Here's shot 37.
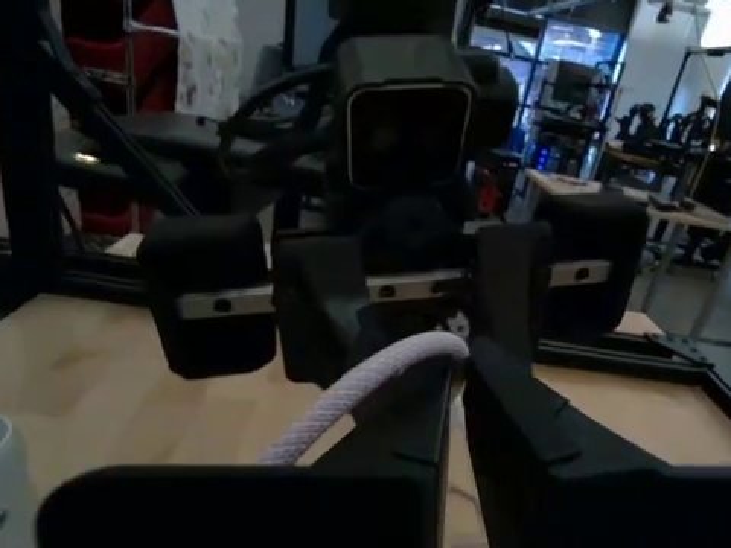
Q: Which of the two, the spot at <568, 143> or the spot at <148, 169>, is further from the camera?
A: the spot at <568, 143>
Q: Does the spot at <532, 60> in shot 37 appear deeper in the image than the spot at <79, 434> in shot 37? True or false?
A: true
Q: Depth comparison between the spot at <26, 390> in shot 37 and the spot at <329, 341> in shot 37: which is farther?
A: the spot at <26, 390> in shot 37
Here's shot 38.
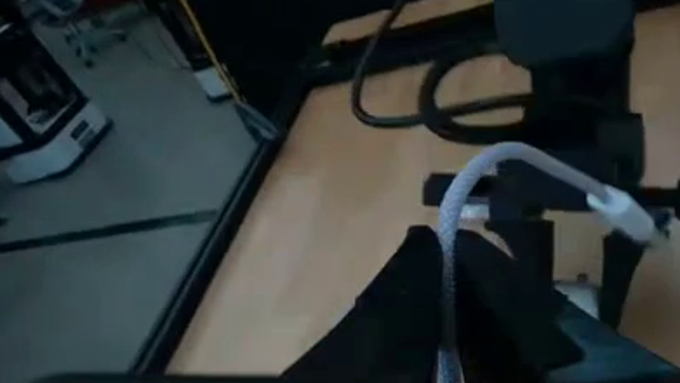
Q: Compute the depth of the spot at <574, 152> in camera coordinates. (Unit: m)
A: 0.247 m
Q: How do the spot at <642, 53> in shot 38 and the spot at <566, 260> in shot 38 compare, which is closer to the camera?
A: the spot at <566, 260> in shot 38
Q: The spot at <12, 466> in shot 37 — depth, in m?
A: 0.168 m
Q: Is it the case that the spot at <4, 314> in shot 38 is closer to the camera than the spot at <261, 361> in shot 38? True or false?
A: false
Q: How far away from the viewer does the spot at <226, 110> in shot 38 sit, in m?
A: 2.868 m
